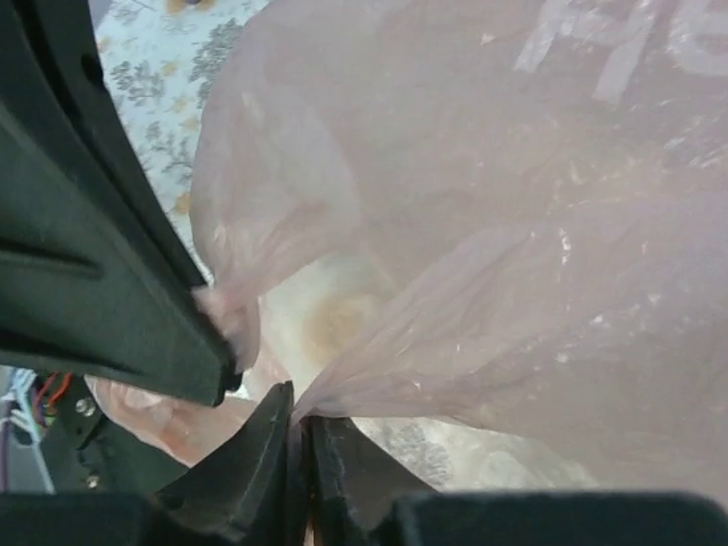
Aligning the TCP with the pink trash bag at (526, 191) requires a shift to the right.
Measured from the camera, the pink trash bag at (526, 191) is 10.3 inches away.
